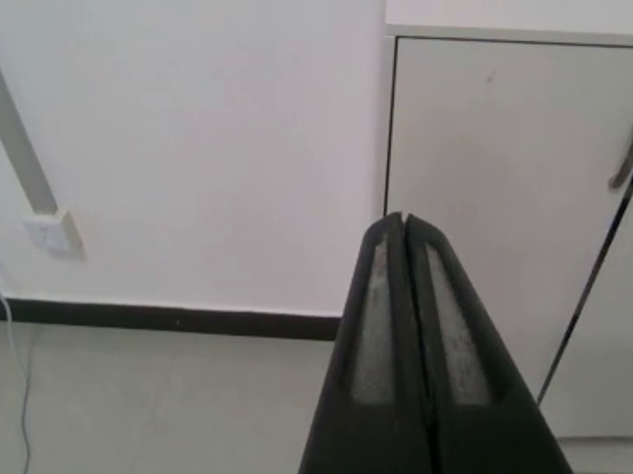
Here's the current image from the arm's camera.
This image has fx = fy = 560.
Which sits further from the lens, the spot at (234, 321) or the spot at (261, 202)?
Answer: the spot at (234, 321)
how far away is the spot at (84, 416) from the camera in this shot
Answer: 95.4 cm
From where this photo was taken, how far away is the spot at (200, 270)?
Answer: 97.2 cm
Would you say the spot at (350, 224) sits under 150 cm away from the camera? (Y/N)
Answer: Y
